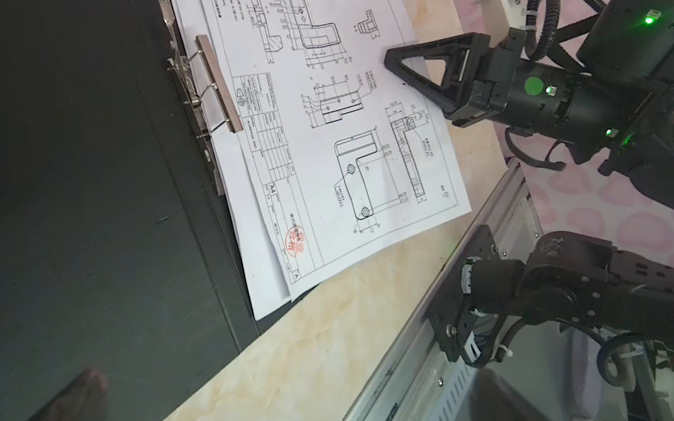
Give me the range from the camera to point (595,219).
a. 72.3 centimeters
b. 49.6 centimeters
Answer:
a
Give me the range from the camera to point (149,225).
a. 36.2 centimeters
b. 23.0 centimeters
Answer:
b
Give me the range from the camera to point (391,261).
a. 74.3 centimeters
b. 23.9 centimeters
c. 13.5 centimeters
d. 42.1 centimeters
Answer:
d
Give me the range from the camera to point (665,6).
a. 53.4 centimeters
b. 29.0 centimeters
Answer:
b
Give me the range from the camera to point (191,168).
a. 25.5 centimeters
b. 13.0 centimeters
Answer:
a
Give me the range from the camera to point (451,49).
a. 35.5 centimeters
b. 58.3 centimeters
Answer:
a
